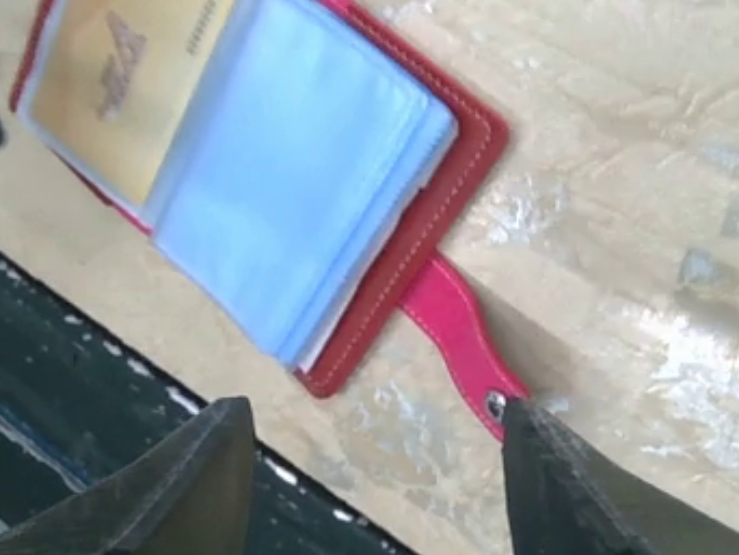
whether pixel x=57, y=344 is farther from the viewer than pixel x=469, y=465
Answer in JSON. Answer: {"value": true}
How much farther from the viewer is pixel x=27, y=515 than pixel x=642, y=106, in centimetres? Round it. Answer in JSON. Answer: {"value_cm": 14}
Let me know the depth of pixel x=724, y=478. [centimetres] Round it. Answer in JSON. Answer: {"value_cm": 21}
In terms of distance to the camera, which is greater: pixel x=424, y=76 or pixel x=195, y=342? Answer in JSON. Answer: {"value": "pixel x=195, y=342"}
